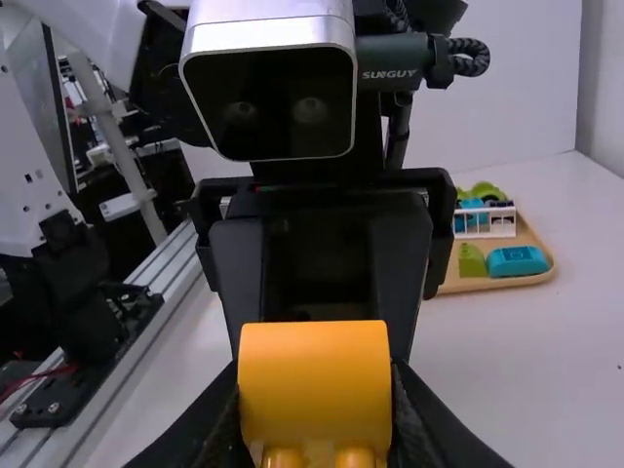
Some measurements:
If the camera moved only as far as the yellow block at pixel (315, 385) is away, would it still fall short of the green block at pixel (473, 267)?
yes
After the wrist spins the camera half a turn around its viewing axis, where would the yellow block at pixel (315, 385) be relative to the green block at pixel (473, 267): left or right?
right
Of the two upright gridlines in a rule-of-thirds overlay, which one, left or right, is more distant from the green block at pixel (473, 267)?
left
